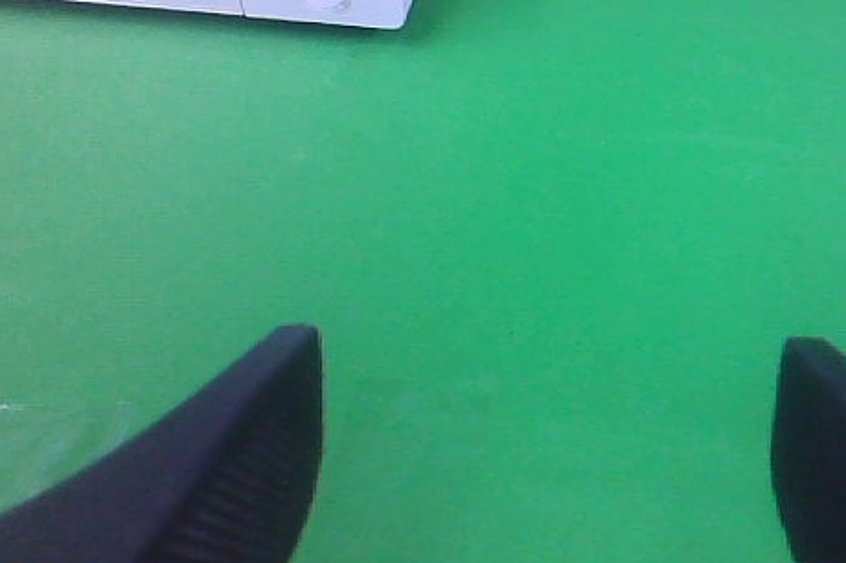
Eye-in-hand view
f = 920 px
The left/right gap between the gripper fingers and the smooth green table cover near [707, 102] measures 91 mm right.
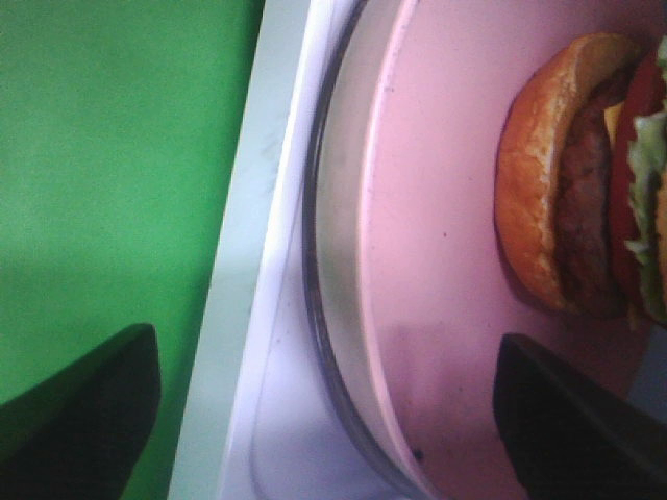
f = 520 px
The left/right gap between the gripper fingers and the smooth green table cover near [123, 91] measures 61 mm left.
